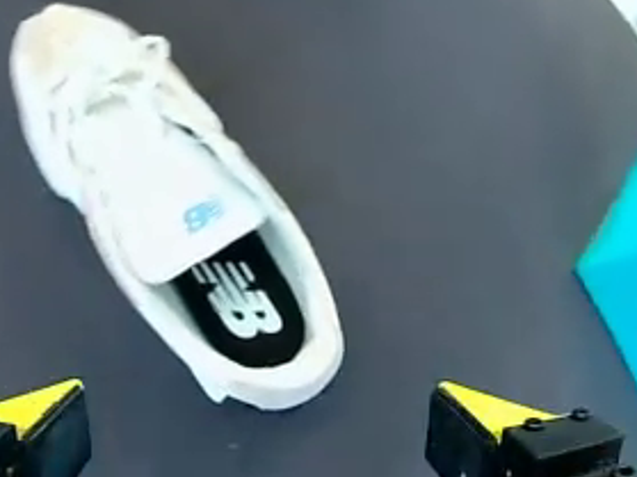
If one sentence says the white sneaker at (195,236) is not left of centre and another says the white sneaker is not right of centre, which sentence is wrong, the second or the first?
the first
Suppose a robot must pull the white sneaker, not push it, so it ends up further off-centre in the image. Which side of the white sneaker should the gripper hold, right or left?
left
